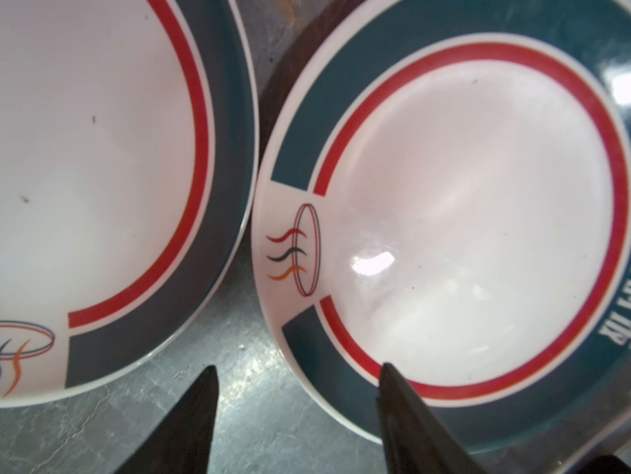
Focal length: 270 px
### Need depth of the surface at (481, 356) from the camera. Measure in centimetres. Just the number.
13.6

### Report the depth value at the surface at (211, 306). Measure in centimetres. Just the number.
11.5

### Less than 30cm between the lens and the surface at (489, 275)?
Yep

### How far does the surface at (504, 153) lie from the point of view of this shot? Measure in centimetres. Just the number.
12.0

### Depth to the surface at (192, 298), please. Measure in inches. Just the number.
3.7

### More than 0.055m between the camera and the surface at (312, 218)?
Yep

